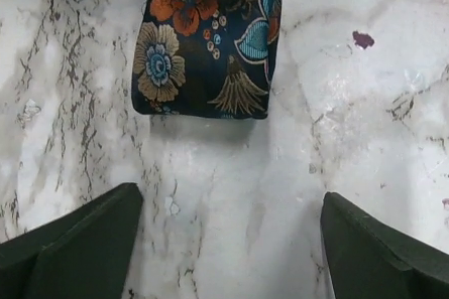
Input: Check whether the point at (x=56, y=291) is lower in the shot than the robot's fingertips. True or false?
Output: True
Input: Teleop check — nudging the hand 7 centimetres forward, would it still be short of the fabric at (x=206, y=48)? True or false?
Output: False
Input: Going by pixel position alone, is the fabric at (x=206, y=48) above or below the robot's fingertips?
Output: Above
